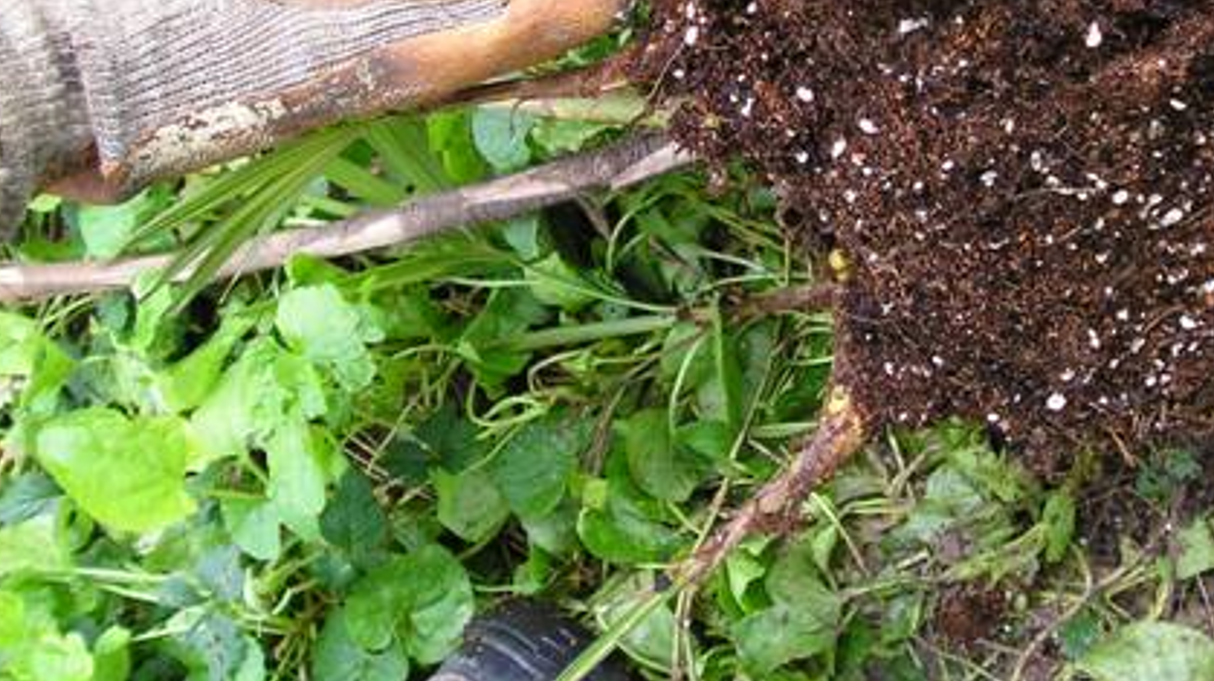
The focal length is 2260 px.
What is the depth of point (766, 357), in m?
0.778
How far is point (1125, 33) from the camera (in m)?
0.588
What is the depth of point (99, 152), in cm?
57.4
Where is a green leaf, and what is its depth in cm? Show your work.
Pixel: (120, 468)
Edge pixels: (39, 433), (189, 496)
Size in the image = √((189 − 39)² + (496 − 433)²) = 163 px
True size ≈ 5.0 cm
Depth = focal length × true size / size in the image = 2260 × 5.0 / 163 = 69.3 cm
